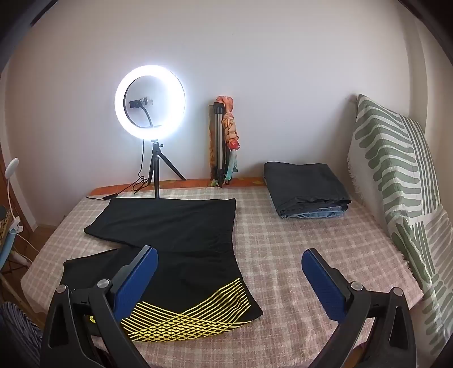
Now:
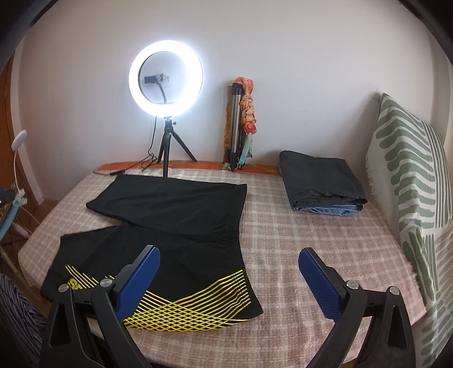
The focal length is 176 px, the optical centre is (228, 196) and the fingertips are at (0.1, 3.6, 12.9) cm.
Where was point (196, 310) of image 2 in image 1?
[202, 319]
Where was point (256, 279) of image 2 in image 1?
[253, 285]
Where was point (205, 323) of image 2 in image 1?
[212, 329]
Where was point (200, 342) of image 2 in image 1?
[209, 346]
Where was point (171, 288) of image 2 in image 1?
[177, 302]
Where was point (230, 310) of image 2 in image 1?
[232, 315]
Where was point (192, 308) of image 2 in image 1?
[199, 317]
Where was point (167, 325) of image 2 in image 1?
[177, 335]
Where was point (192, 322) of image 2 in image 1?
[200, 329]
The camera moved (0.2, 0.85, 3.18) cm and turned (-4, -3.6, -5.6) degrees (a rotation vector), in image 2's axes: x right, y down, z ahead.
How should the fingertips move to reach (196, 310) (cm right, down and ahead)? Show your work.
Same point in image 1: (202, 319)
Lens distortion: too large to triangulate
Estimated depth ≈ 23.6 cm
Right of the camera ≈ -5.2 cm
Down from the camera ≈ 18.6 cm
Offset = (right, down, depth) - fingertips = (-5.2, 18.6, 23.6) - (0.1, 3.6, 12.9) = (-5.3, 15.0, 10.7) cm
Between the fingers? no
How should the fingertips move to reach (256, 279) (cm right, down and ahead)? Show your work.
Same point in image 1: (253, 285)
Lens distortion: too large to triangulate
Estimated depth ≈ 29.2 cm
Right of the camera ≈ 5.2 cm
Down from the camera ≈ 15.3 cm
Offset = (right, down, depth) - fingertips = (5.2, 15.3, 29.2) - (0.1, 3.6, 12.9) = (5.1, 11.7, 16.3) cm
Between the fingers? no
